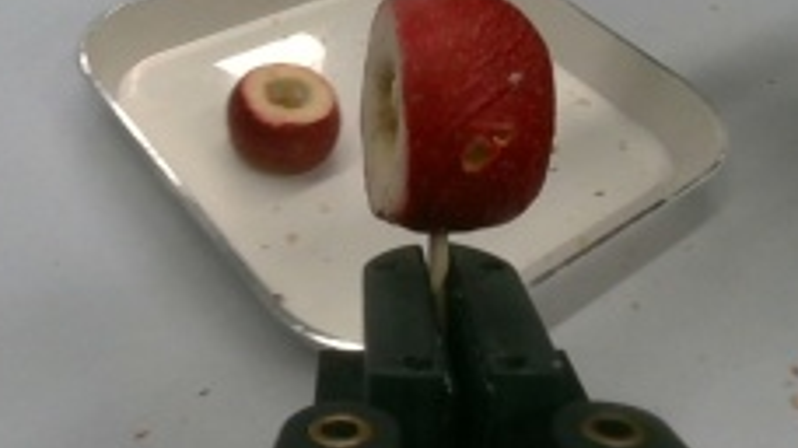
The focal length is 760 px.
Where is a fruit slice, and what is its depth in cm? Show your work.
Position in the image: (285, 99)
Edges: (283, 64), (283, 173)
Span in the image = 173 - 64 = 109 px
Actual span ≈ 3.1 cm
Distance from the camera = focal length * actual span / span in the image = 760 * 3.1 / 109 = 21.6 cm
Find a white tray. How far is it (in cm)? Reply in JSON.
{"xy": [285, 8], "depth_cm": 26.3}
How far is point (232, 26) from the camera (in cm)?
25.4
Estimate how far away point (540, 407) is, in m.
0.075
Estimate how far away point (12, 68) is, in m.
0.236
